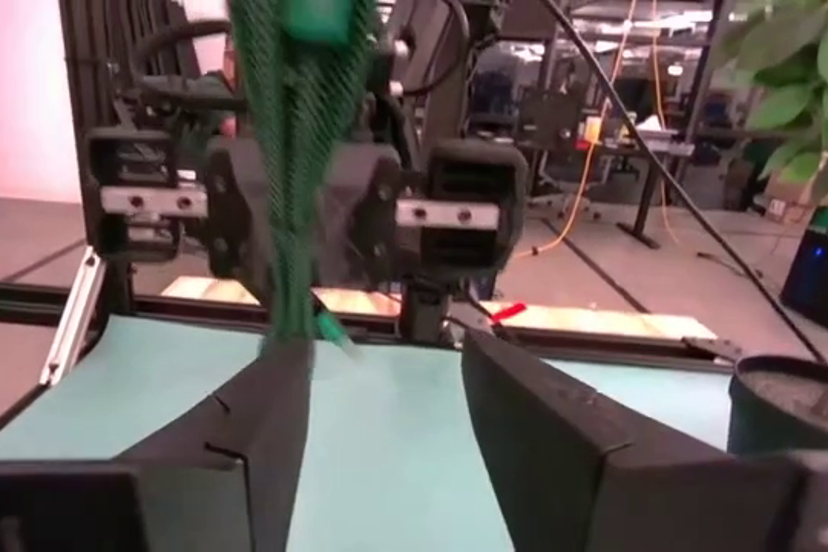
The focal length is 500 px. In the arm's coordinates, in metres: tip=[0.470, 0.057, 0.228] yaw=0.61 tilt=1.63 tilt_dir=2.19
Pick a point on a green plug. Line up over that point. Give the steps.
Green plug: pixel (321, 23)
Where the gripper would land: below the picture
Gap right in the picture: about -0.021 m
Gap up in the picture: about 0.000 m
Picture right, in the arm's axes = (cos(yaw), sin(yaw)) = (cos(0.61), sin(0.61)) = (0.820, 0.573)
Picture up, in the arm's axes = (-sin(yaw), cos(yaw)) = (-0.573, 0.820)
Move = gap right * picture right + gap up * picture up = -0.021 * (0.820, 0.573) + 0.000 * (-0.573, 0.820) = (-0.017, -0.012) m
New position = tip + move = (0.470, 0.057) + (-0.017, -0.012) = (0.453, 0.045) m
Distance to move = sqrt((-0.017)^2 + (-0.012)^2) = 0.021 m
Lined up to begin with (within 0.02 m)? 0.021 >= 0.02, so no
